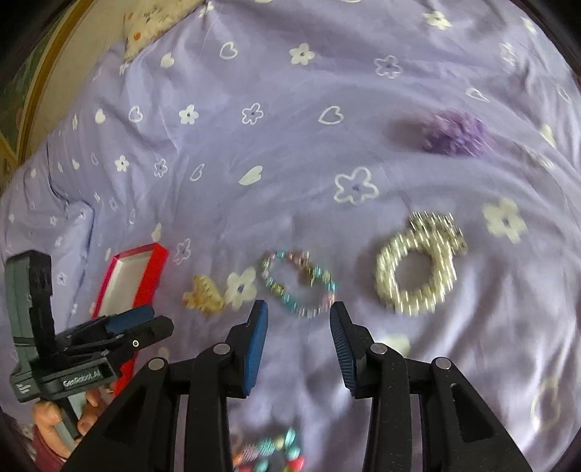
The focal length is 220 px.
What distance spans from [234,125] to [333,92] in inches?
7.14

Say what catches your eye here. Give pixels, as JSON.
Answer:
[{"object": "turquoise bead bracelet", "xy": [300, 283]}]

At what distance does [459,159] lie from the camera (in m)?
0.161

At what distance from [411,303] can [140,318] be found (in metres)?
0.249

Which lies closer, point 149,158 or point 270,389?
point 270,389

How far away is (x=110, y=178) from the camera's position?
42.4cm

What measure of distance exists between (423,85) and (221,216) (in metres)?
0.352

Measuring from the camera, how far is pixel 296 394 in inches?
5.19

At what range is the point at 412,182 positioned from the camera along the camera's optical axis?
175 mm

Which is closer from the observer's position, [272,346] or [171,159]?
[272,346]

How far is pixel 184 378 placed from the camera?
65mm

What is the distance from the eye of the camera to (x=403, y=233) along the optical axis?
152 millimetres

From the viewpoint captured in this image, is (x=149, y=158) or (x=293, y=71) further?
(x=149, y=158)

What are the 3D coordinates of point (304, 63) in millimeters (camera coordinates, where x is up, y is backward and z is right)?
(307, -276, 15)

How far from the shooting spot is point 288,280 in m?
0.184

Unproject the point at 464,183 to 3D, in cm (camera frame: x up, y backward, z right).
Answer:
(5.8, -15.0, 15.0)

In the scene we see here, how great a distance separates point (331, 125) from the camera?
0.265 m

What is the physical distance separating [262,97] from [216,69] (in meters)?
0.120
